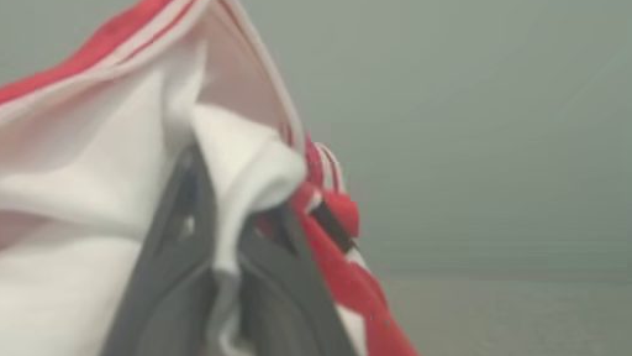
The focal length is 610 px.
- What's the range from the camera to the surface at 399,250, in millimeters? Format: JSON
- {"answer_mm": 750}
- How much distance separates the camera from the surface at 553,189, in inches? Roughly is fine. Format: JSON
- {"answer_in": 28}
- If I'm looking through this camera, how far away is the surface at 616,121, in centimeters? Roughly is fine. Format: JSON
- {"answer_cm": 67}
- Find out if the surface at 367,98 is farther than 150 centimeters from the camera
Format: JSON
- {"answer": false}
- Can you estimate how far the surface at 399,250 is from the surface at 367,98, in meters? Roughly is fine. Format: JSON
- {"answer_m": 0.19}
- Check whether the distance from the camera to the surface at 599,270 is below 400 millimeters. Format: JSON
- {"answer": false}
